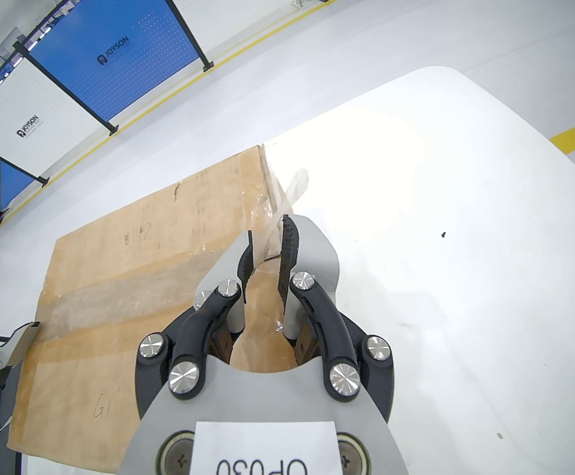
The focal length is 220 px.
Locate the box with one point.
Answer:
(134,280)

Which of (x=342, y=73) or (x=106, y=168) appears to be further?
(x=106, y=168)

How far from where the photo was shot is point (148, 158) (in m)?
1.926

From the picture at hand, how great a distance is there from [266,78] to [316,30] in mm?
773

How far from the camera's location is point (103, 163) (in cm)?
223.0

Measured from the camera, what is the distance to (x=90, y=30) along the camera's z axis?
1777mm

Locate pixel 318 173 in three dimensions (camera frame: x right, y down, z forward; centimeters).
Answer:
(7.0, -9.2, 37.0)

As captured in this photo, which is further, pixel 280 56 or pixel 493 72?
pixel 280 56

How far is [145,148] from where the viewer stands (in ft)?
6.676

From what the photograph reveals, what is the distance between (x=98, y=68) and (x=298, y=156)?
290.4 centimetres

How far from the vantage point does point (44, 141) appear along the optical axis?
2.389m

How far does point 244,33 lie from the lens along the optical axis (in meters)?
2.193

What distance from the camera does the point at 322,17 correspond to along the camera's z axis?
2.051 meters

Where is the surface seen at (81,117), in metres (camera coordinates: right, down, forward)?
(-2.274, -1.272, 2.342)

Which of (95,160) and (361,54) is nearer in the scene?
(361,54)

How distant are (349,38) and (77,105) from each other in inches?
114.46

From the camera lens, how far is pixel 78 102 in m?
2.219

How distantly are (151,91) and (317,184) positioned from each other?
2.917 meters
